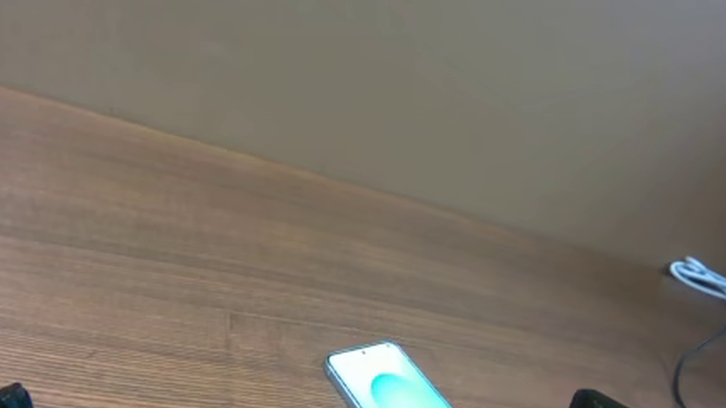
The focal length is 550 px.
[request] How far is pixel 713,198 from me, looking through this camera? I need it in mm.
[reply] Maybe 832 millimeters.
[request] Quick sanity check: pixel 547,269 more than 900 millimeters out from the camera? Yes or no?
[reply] No
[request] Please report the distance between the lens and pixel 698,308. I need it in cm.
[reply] The depth is 79.5 centimeters.
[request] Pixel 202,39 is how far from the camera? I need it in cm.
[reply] About 54.9 centimeters from the camera.
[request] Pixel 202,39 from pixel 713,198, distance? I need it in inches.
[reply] It comes to 29.1 inches.
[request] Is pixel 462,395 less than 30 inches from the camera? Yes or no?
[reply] Yes
